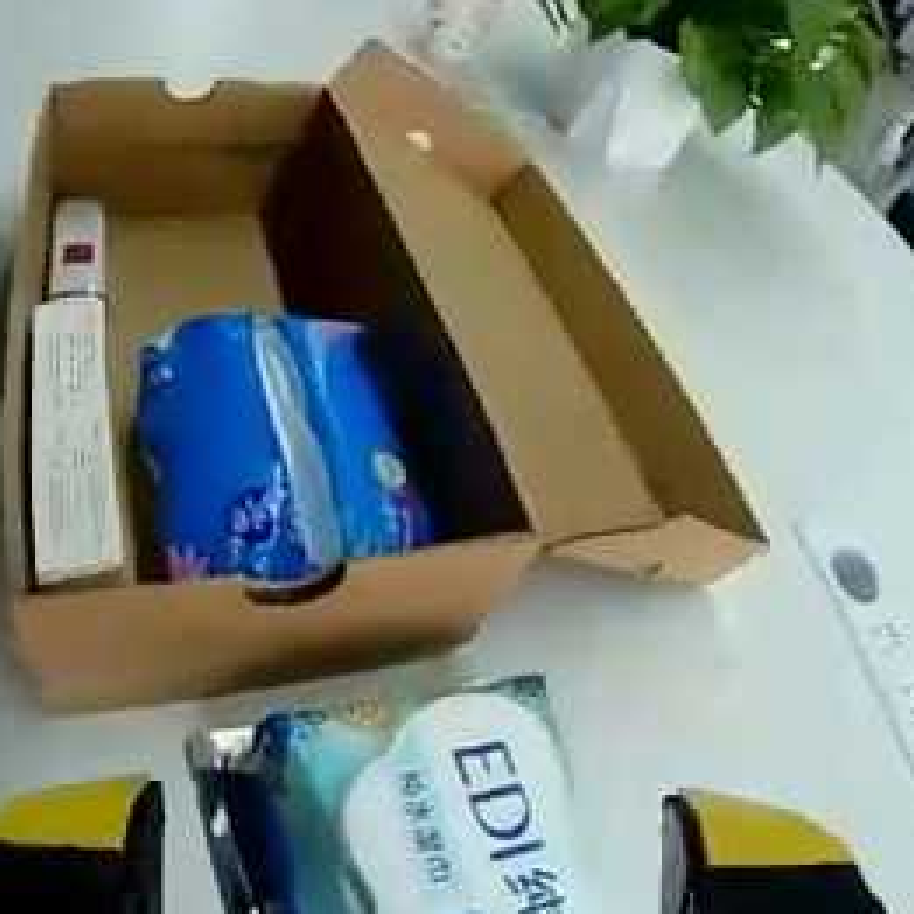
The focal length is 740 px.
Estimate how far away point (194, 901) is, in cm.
20.2
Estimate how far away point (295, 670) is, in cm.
24.8
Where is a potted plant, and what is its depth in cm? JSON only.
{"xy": [723, 19], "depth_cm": 48.2}
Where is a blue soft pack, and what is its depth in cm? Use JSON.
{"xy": [281, 478], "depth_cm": 23.9}
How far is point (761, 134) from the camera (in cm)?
57.1
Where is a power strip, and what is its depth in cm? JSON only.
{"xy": [912, 684], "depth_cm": 34.9}
